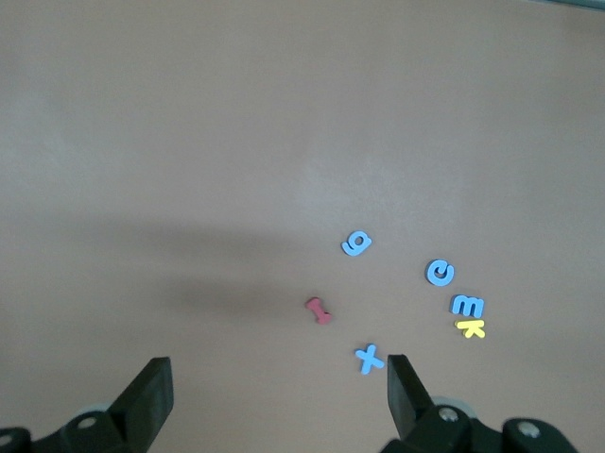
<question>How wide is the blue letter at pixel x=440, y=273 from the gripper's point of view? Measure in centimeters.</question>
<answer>3.4 cm</answer>
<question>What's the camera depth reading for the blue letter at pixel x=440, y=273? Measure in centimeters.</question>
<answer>44.8 cm</answer>
